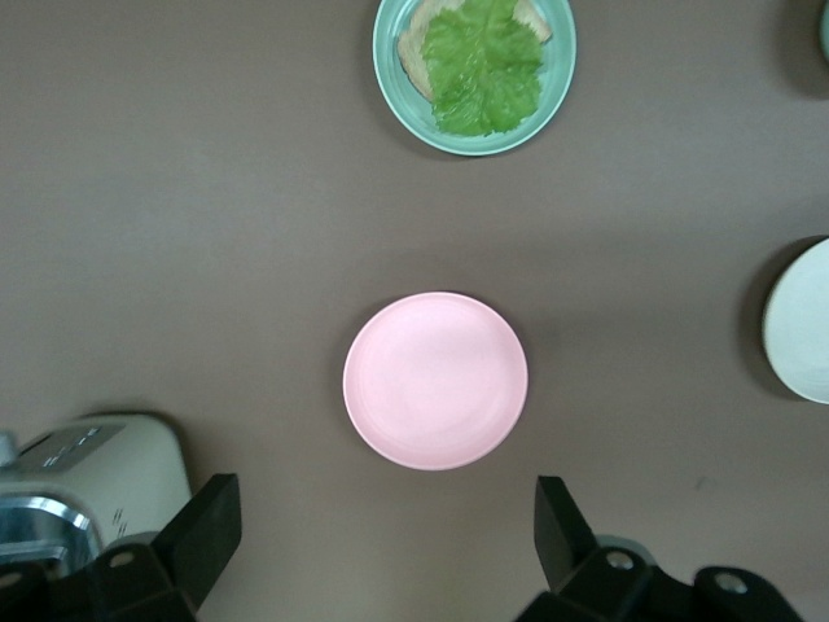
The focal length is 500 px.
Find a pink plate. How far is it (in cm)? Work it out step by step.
Pixel: (435, 366)
Edge pixels: (343, 381), (527, 381)
Span in the image = 527 - 343 = 184 px
True span ≈ 19.9 cm
Distance = focal length · true span / span in the image = 500 · 19.9 / 184 = 54.1 cm
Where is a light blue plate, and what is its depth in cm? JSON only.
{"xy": [409, 106], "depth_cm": 50.4}
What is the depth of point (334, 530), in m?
0.590
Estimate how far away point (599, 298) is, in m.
0.560
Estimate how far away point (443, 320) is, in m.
0.550
